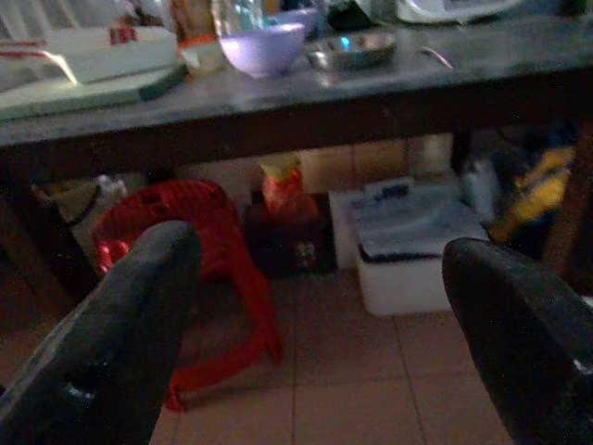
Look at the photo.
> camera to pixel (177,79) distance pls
Estimated at 67.5 centimetres.
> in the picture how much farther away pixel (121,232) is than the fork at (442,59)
26.9 centimetres behind.
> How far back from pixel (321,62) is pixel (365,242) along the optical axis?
It's 39.8 centimetres deeper.
